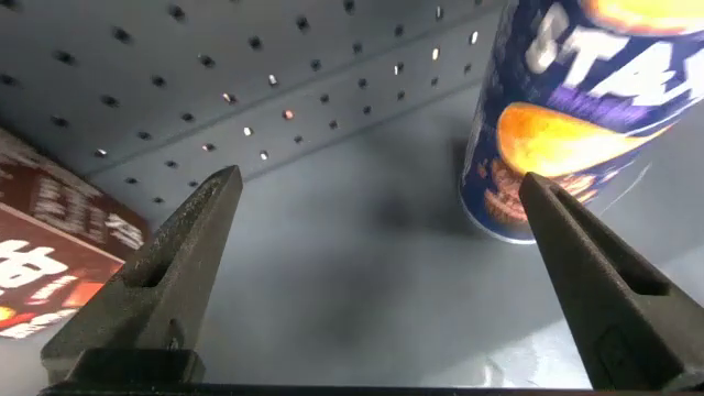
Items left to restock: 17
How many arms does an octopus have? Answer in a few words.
Eight arms
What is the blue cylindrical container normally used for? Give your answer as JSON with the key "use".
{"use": "holding packaged food"}
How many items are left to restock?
17 items
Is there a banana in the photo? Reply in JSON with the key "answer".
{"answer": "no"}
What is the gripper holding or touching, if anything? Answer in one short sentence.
The gripper isn't holding anything.
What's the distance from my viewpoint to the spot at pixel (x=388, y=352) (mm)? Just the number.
179
